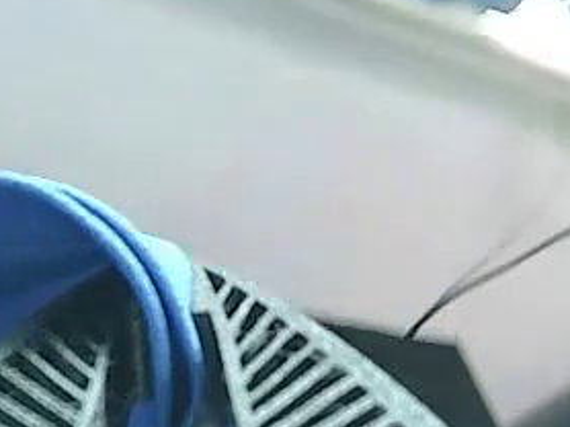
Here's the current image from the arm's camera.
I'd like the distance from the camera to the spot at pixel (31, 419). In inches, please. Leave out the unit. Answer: 3.9
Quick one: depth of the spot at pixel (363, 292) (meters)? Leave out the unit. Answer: 0.697
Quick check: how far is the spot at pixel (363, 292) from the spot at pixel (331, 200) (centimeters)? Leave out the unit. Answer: 10.5
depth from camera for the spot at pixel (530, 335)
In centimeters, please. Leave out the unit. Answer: 78.2
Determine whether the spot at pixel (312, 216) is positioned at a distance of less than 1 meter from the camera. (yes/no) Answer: Yes
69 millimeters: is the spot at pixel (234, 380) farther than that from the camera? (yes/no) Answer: Yes
